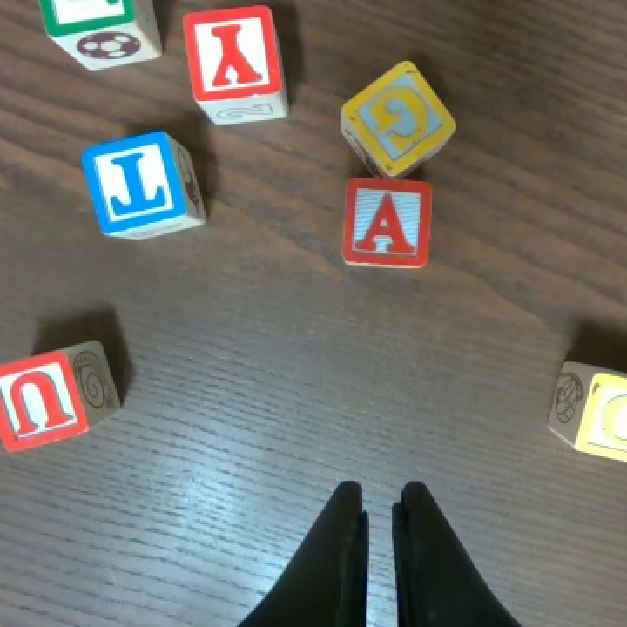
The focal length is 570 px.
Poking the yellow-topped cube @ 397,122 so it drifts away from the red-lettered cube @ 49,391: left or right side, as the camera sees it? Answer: Left.
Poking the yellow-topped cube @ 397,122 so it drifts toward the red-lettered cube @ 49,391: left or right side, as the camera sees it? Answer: Right.
